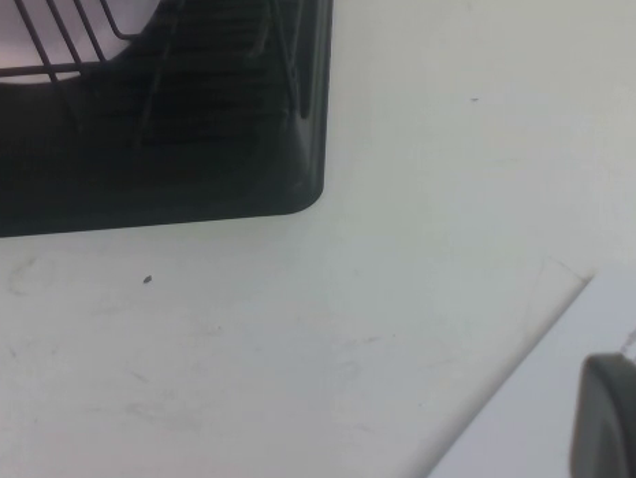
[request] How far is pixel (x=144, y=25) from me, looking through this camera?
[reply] about 43.3 centimetres
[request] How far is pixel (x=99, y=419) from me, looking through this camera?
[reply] about 29.1 centimetres
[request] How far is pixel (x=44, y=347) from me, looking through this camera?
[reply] about 32.5 centimetres
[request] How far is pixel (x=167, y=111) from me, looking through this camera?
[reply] about 40.1 centimetres
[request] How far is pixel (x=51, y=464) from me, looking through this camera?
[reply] about 27.8 centimetres
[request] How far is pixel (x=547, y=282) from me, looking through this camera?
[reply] about 31.6 centimetres
